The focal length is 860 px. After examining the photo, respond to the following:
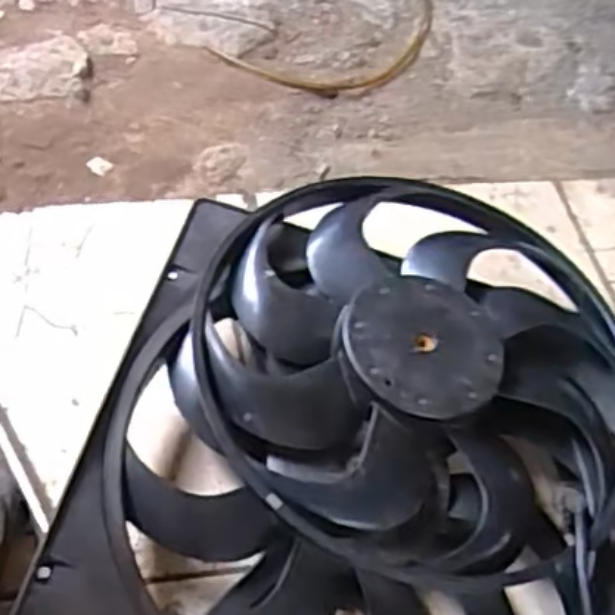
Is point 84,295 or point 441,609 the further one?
point 84,295

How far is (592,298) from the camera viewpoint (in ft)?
2.56

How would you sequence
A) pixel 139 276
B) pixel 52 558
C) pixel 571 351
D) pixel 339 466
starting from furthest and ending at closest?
1. pixel 139 276
2. pixel 571 351
3. pixel 339 466
4. pixel 52 558

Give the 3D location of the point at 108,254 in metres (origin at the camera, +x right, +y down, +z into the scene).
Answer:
(-0.204, -0.056, 0.859)

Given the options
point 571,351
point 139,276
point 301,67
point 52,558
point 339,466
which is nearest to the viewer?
point 52,558

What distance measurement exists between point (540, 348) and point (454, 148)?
0.32m

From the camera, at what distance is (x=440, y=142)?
98.5 centimetres

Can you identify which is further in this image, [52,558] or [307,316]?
[307,316]

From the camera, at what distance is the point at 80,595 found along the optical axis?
1.997 ft

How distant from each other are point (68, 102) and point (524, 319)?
545mm

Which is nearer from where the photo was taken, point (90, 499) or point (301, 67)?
point (90, 499)

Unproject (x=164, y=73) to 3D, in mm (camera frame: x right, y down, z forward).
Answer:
(-177, -289, 1014)

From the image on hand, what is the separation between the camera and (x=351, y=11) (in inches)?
43.95

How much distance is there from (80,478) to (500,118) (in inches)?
25.21

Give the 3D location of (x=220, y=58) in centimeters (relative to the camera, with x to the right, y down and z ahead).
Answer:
(-11.0, -31.4, 103.9)

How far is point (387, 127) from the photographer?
0.99 m

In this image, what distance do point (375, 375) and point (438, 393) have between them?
0.05 m

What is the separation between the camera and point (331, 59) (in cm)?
106.8

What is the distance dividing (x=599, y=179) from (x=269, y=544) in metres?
0.56

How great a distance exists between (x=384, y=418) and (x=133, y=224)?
0.35 meters

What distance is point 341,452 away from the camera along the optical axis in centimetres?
69.4

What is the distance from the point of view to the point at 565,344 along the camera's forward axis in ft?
2.52

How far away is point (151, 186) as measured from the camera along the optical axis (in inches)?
35.75
